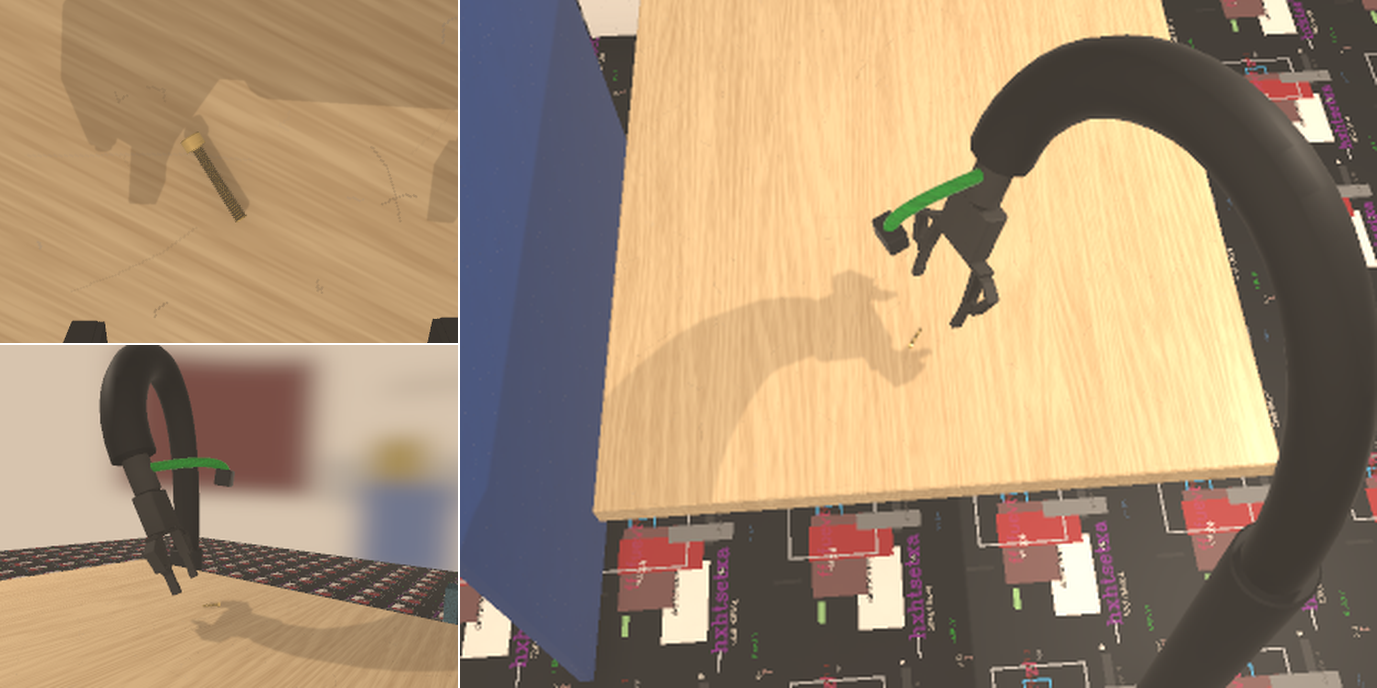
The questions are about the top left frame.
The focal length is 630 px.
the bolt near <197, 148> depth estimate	17.5 centimetres.
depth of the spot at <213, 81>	17.8 centimetres.
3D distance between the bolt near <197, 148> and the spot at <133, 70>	2.9 centimetres.
